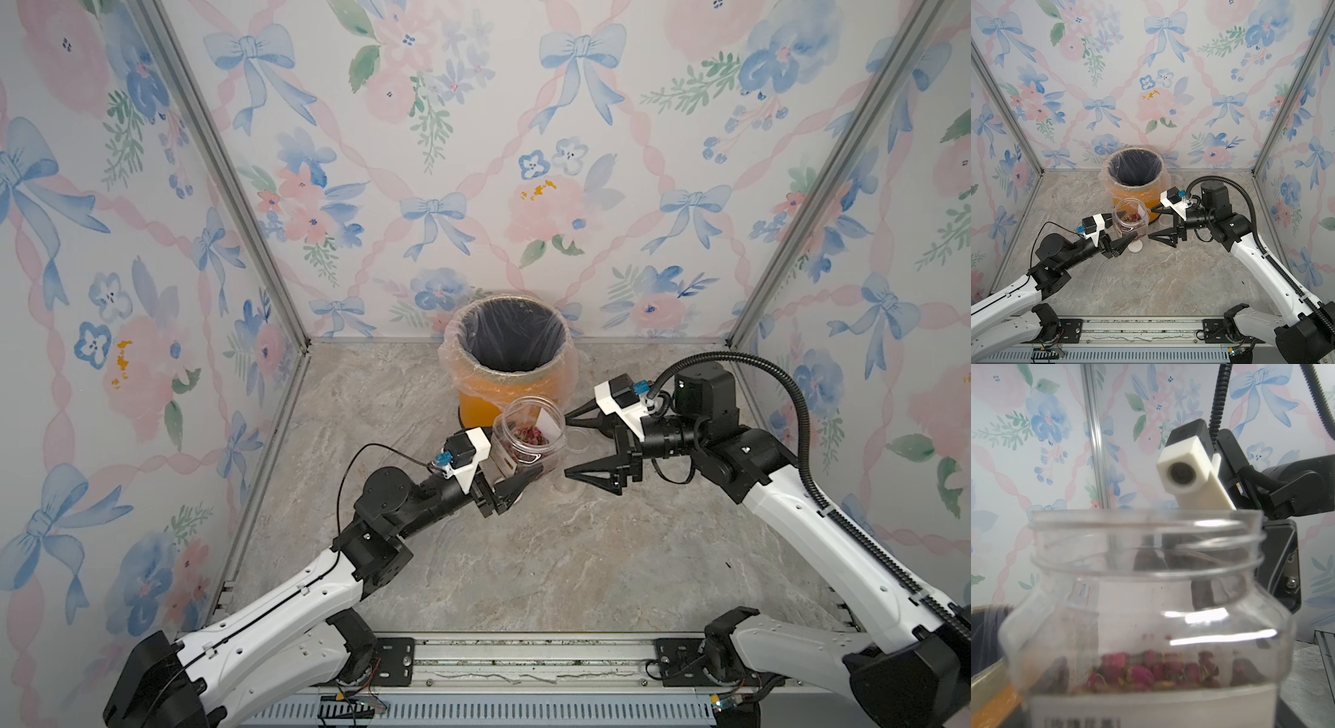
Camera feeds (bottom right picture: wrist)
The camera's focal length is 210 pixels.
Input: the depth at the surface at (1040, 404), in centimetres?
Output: Somewhere near 65.8 centimetres.
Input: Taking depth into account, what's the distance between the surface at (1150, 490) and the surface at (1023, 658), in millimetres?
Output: ~768 millimetres
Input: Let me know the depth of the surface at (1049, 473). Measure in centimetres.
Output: 68.5 centimetres, roughly.
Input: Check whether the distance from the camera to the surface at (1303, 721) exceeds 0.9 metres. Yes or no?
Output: No
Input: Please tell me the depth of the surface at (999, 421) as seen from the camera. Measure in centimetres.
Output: The camera is 56.3 centimetres from the surface at (999, 421).
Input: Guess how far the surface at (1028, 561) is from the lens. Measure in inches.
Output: About 24.9 inches.
